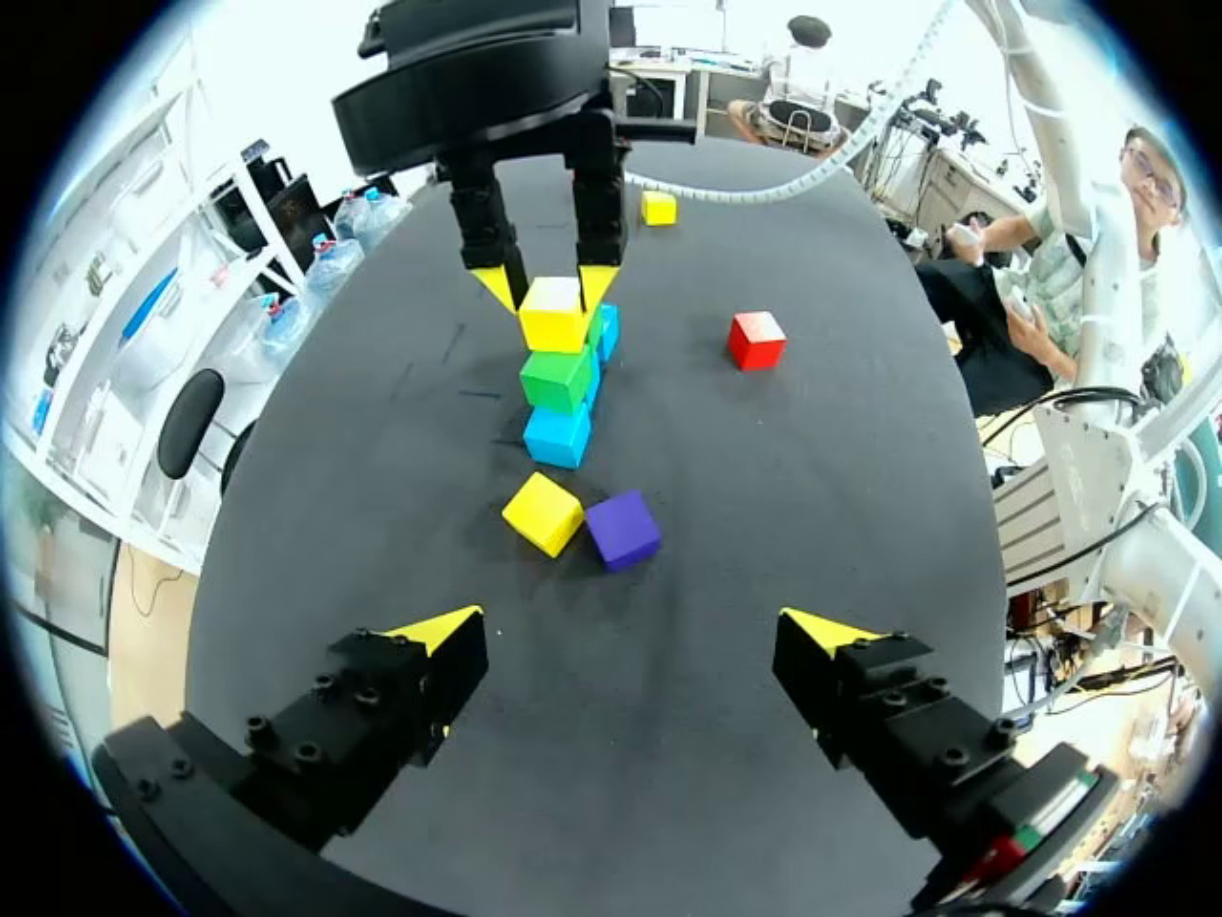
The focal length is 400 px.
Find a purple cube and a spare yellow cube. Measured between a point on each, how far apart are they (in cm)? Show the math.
Purple cube: pixel (625, 530), depth ≈ 20.0 cm
Spare yellow cube: pixel (545, 512), depth ≈ 20.3 cm
Gap across the image ≈ 4.2 cm
Depth gap = 20.3 - 20.0 = 0.3 cm
Straight-line distance = √(gap across the image² + depth gap²) = √(4.2² + 0.3²) = 4.2 cm
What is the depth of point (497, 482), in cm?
24.3
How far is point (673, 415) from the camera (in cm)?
26.4
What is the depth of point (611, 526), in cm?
20.0
